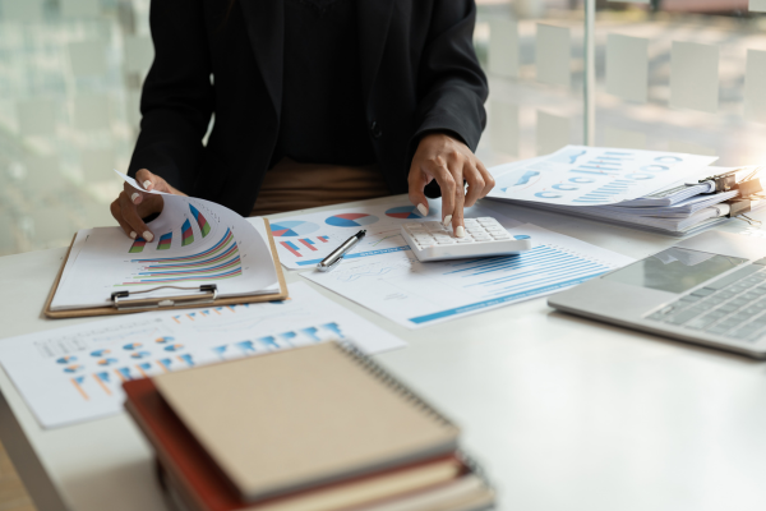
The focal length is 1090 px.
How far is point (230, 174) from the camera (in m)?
1.566
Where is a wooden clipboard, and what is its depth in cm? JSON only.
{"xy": [165, 308], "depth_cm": 102.6}
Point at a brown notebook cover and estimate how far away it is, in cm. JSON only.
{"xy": [303, 419], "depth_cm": 68.8}
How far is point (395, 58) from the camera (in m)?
1.532
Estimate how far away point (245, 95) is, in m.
1.533
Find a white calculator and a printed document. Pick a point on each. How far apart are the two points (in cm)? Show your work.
White calculator: pixel (462, 247), depth: about 112.0 cm
Printed document: pixel (467, 277), depth: about 108.5 cm
Offset across the image: about 3.1 cm
Depth offset = 112.0 - 108.5 = 3.5 cm
Distance = sqrt(offset across the image^2 + depth offset^2) = sqrt(3.1^2 + 3.5^2) = 4.7 cm
